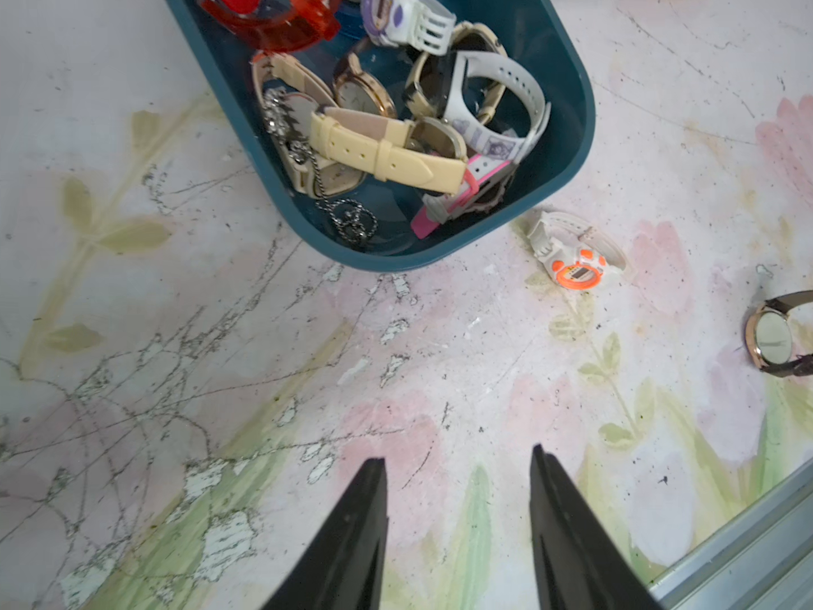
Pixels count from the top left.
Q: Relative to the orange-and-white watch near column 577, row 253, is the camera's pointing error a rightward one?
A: No
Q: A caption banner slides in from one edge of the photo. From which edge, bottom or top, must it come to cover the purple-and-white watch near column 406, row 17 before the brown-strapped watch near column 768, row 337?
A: Top
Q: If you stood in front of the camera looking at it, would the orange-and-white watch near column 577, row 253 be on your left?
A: Yes
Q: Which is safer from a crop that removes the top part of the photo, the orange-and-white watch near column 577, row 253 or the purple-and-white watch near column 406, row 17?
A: The orange-and-white watch
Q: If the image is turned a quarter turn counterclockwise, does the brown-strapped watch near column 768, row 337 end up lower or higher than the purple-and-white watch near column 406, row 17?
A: Higher
